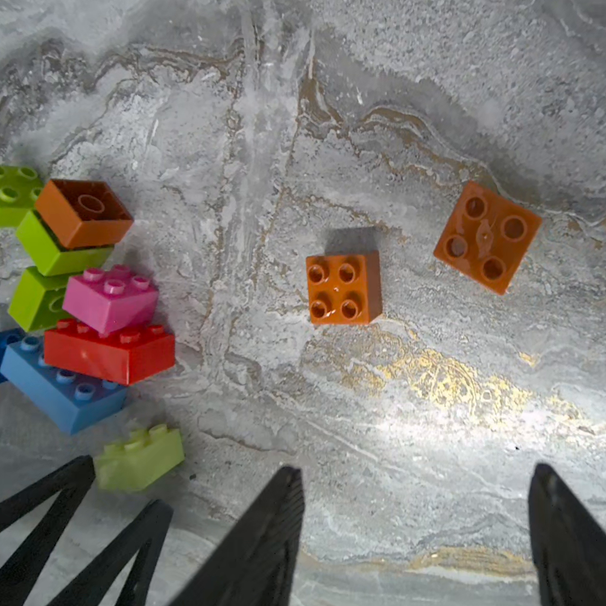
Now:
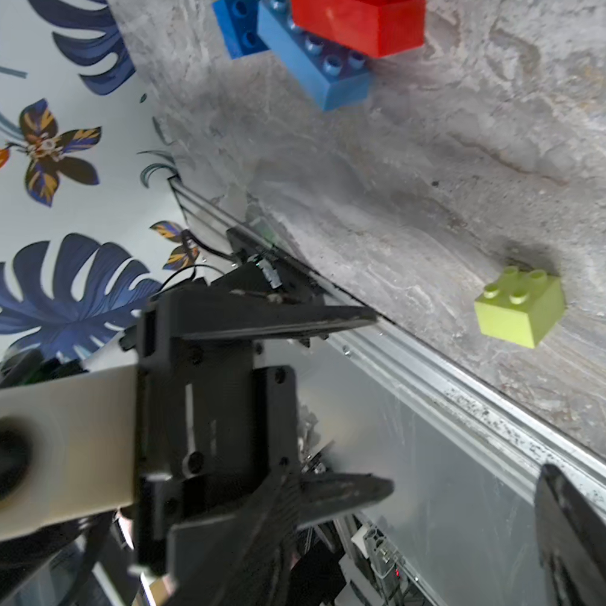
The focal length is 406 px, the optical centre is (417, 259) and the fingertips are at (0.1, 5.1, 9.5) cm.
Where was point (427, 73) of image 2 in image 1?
[179, 385]
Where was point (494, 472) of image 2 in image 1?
out of view
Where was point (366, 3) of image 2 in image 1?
[118, 347]
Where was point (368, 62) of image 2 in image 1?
[121, 385]
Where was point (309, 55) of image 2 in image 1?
[57, 386]
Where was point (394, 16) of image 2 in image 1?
[145, 352]
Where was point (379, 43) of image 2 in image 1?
[130, 374]
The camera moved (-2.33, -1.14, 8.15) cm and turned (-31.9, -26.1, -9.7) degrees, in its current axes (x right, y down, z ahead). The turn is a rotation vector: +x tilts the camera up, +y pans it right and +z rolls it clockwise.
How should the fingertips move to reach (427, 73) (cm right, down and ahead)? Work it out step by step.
Same point in image 1: (179, 385)
Lens distortion: small, but non-square pixels can throw off triangulation
Depth by eye ≈ 20.1 cm
Right of the camera ≈ 0.5 cm
Down from the camera ≈ -8.6 cm
Offset = (right, down, depth) - fingertips = (0.5, -8.6, 20.1) - (0.1, 5.1, 9.5) = (0.4, -13.7, 10.6) cm
Between the fingers? no
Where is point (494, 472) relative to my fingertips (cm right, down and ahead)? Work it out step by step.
Same point in image 1: out of view, so can't triangulate
Depth by eye ≈ 32.5 cm
Right of the camera ≈ 6.1 cm
Down from the camera ≈ 15.9 cm
Offset = (right, down, depth) - fingertips = (6.1, 15.9, 32.5) - (0.1, 5.1, 9.5) = (6.0, 10.8, 23.0) cm
Between the fingers? no
